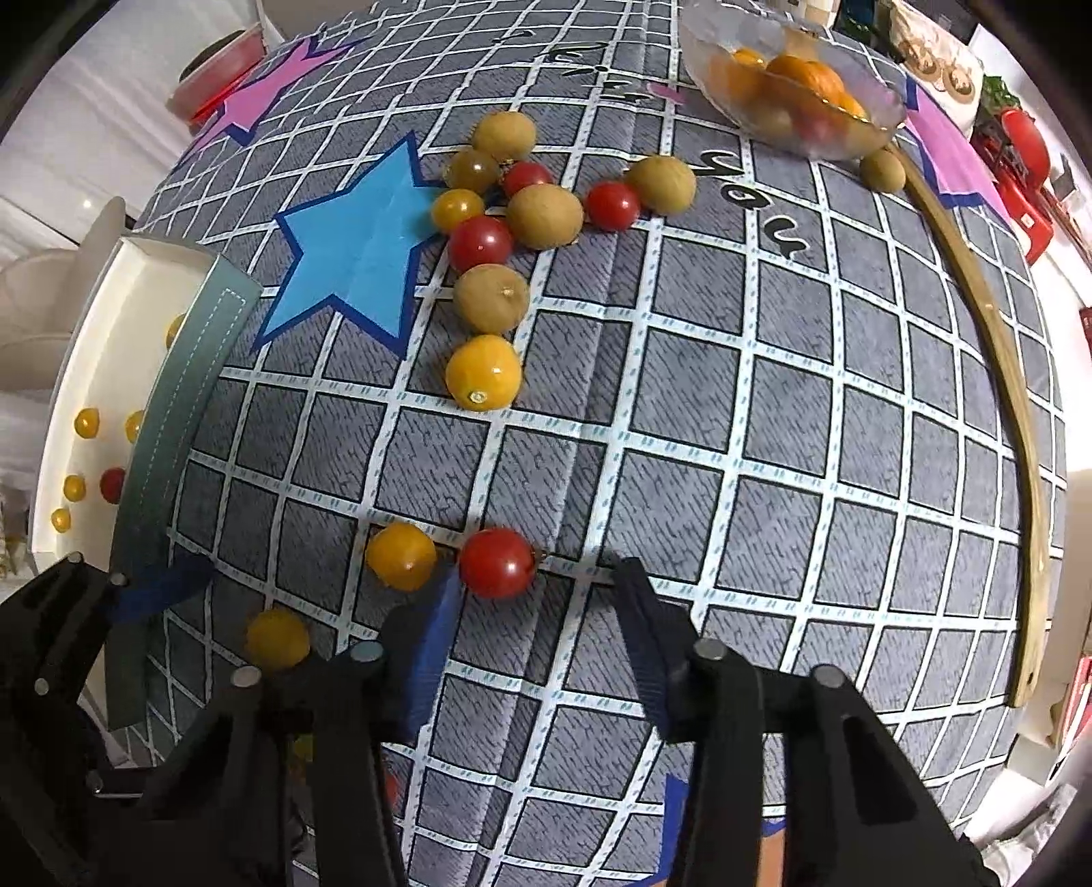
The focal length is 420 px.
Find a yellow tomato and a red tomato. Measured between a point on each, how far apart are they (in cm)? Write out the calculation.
Yellow tomato: at (401, 557), depth ≈ 12.1 cm
Red tomato: at (497, 562), depth ≈ 11.6 cm
Difference across the image ≈ 3.0 cm
Depth difference = 12.1 - 11.6 = 0.5 cm
Straight-line distance = sqrt(difference across the image^2 + depth difference^2) = sqrt(3.0^2 + 0.5^2) = 3.0 cm
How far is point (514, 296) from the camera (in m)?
0.125
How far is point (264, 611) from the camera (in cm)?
12.8
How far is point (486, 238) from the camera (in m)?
0.129
